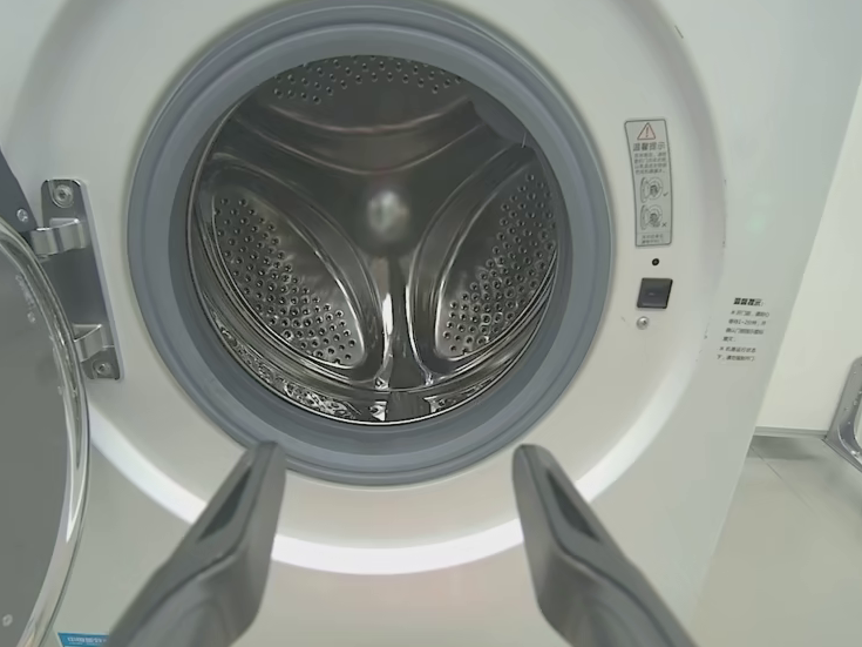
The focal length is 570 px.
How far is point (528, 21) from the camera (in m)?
0.339
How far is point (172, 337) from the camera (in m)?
0.416
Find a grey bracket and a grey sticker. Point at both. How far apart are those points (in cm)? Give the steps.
Grey bracket: at (62, 246), depth ≈ 35.1 cm
Grey sticker: at (646, 132), depth ≈ 36.6 cm
Gap across the image ≈ 37.7 cm
Depth gap = 36.6 − 35.1 = 1.5 cm
Straight-line distance = √(gap across the image² + depth gap²) = √(37.7² + 1.5²) = 37.7 cm
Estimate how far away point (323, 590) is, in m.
0.496
